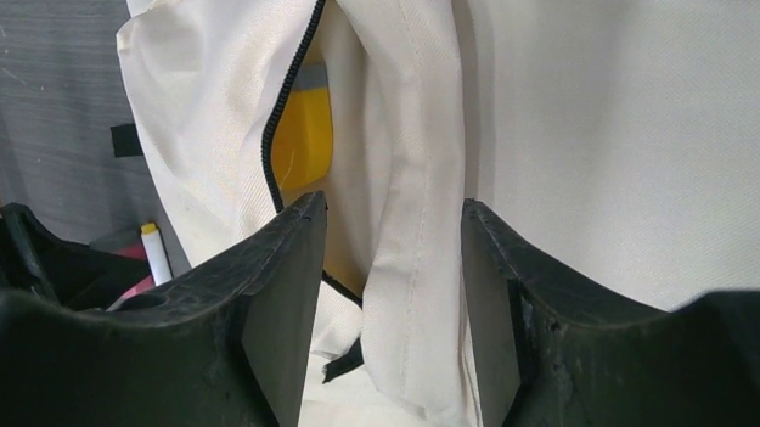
[request] What direction, left or right, puts the gripper in line with the bag at 673,39?
[reply] Right.
[request] How far must I push the gripper forward so the fingertips line up with the bag at 673,39? I need it in cm.
[reply] Around 3.9 centimeters.
